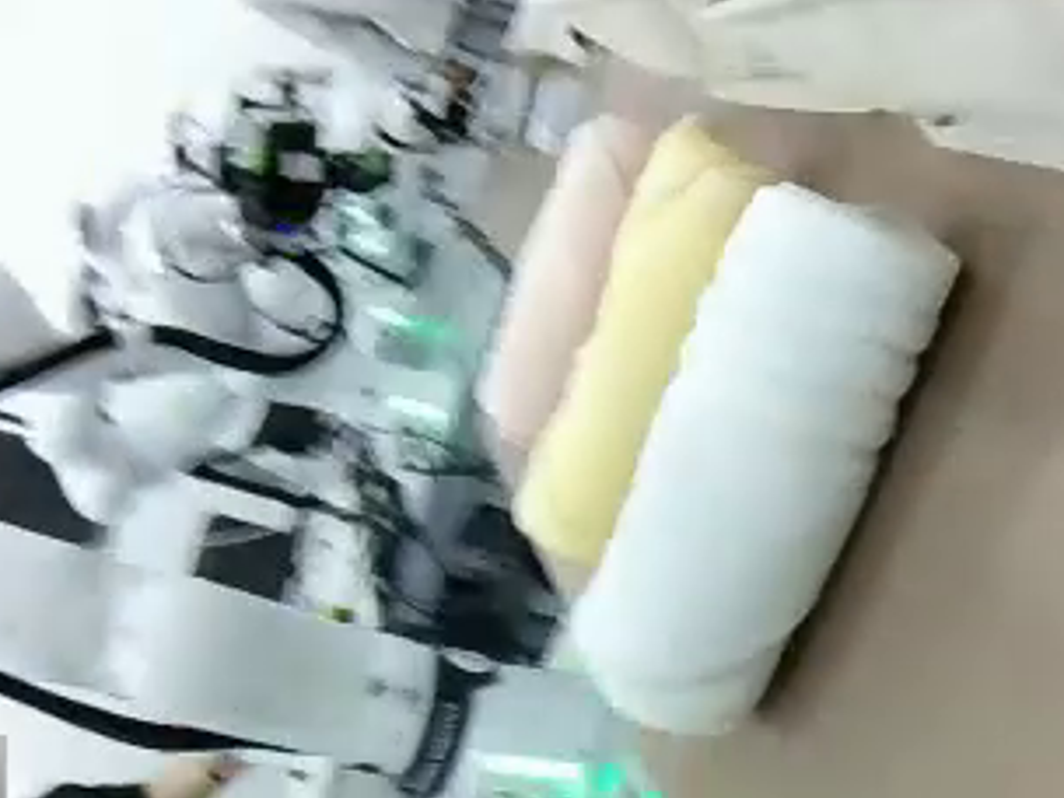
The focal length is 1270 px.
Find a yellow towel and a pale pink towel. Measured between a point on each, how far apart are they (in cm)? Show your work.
Yellow towel: pixel (694, 187), depth ≈ 57.3 cm
Pale pink towel: pixel (572, 239), depth ≈ 75.9 cm
Difference in the image plane ≈ 7.6 cm
Depth difference = 75.9 − 57.3 = 18.6 cm
Straight-line distance = √(difference in the image plane² + depth difference²) = √(7.6² + 18.6²) = 20.1 cm
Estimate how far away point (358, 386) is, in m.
2.056
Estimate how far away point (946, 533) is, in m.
0.432
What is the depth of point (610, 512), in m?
0.615
